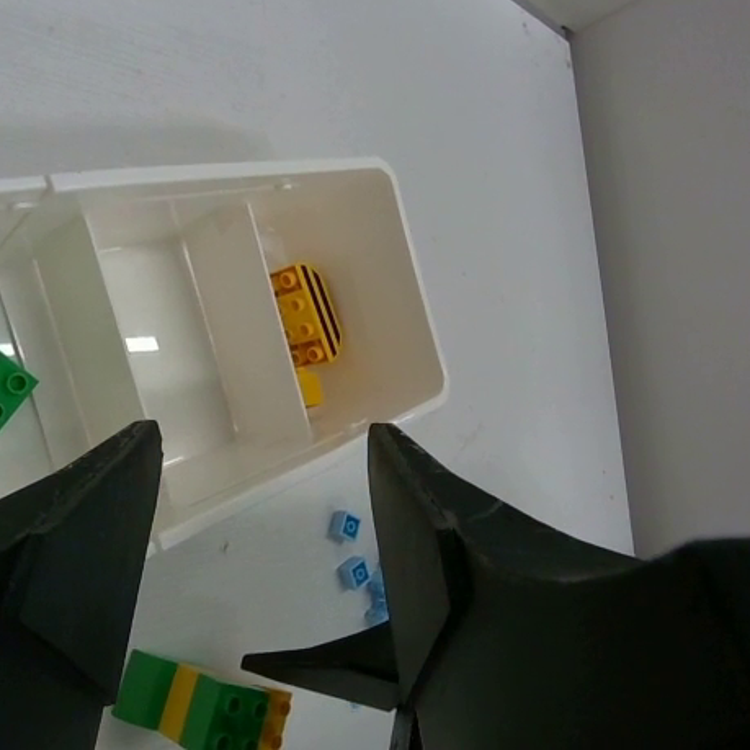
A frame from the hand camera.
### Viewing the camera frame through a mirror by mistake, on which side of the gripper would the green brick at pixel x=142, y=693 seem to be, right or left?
right

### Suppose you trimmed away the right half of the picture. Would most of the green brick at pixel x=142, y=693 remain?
yes

